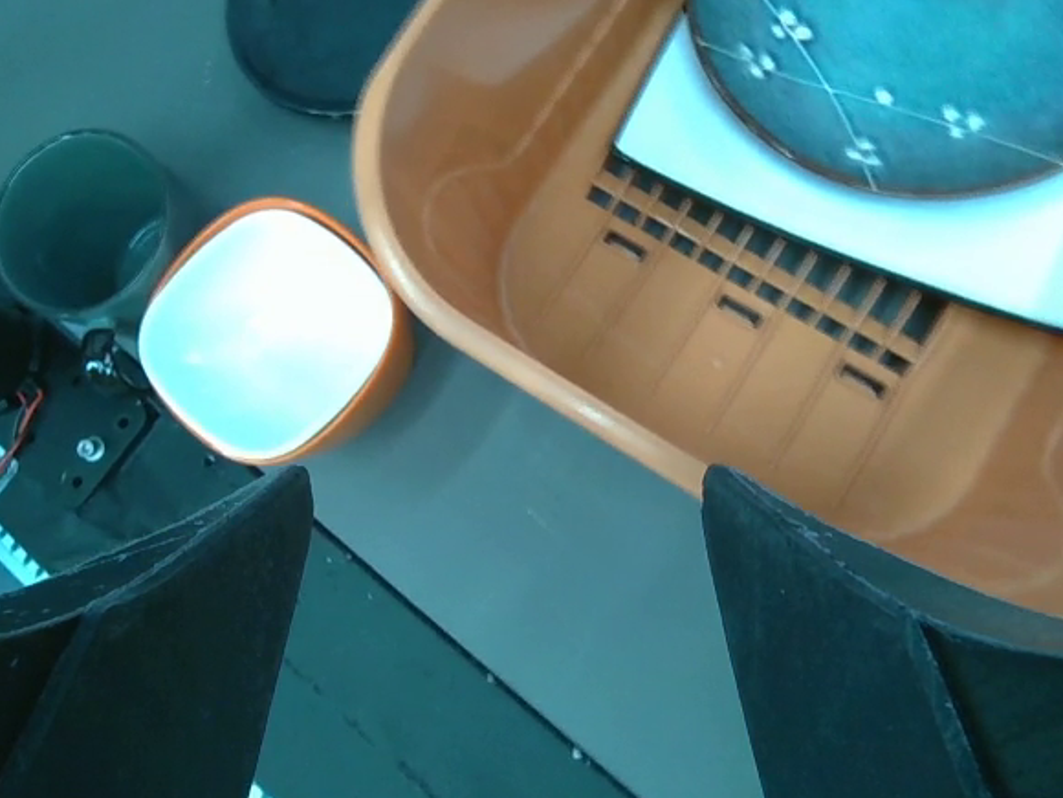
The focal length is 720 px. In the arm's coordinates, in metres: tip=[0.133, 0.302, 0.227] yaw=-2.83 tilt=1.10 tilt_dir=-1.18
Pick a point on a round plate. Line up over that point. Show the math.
Round plate: pixel (933, 66)
Going straight down, the gripper lands at: (575, 517)
Error right in the picture ≈ 0.170 m
Error up in the picture ≈ 0.197 m
Picture right, in the arm's axes = (cos(yaw), sin(yaw)) = (cos(-2.83), sin(-2.83)) = (-0.952, -0.307)
Picture up, in the arm's axes = (-sin(yaw), cos(yaw)) = (0.307, -0.952)
Move = error right × picture right + error up × picture up = 0.170 × (-0.952, -0.307) + 0.197 × (0.307, -0.952) = (-0.101, -0.240) m
Target = tip + move = (0.133, 0.302) + (-0.101, -0.240) = (0.032, 0.062) m
Distance to move = √((-0.101)² + (-0.240)²) = 0.260 m
Already lined up (within 0.02 m)? 0.260 ≥ 0.02, so no
